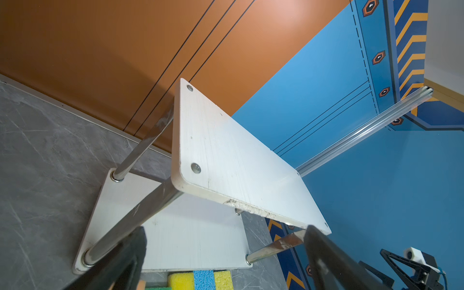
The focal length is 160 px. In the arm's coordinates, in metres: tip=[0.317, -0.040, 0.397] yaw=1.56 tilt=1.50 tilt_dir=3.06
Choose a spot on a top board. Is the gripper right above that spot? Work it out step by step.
Top board: pixel (226, 168)
Spot straight below the gripper: below the image
Offset right in the image: about 0.040 m
Offset up in the image: about 0.117 m
Image right, in the arm's axes = (cos(yaw), sin(yaw)) = (cos(1.56), sin(1.56)) = (0.011, 1.000)
Image up, in the arm's axes = (-sin(yaw), cos(yaw)) = (-1.000, 0.011)
Move = offset right * image right + offset up * image up = 0.040 * (0.011, 1.000) + 0.117 * (-1.000, 0.011) = (-0.117, 0.041) m
New position = tip + move = (0.317, -0.040) + (-0.117, 0.041) = (0.200, 0.001) m
Distance to move = sqrt((-0.117)^2 + 0.041^2) = 0.124 m
Lined up (within 0.02 m)? 0.124 >= 0.02, so no
